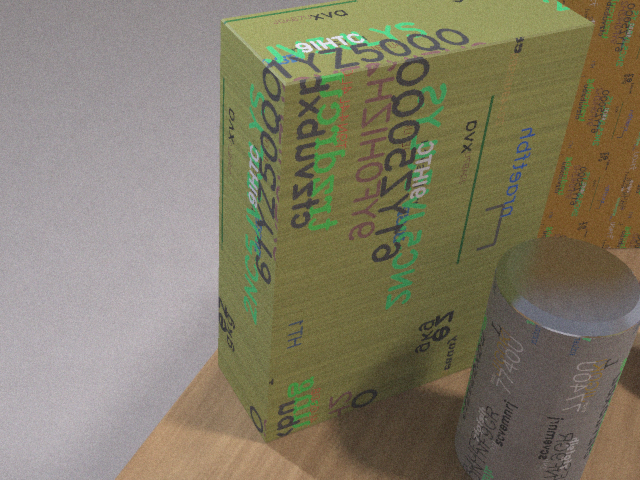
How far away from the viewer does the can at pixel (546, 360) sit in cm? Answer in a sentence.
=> The distance between the camera and the can at pixel (546, 360) comes out to 39.8 cm.
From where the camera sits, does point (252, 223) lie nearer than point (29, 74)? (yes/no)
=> Yes
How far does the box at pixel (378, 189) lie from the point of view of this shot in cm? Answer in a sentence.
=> Measured from the camera, the box at pixel (378, 189) is 40.9 cm away.
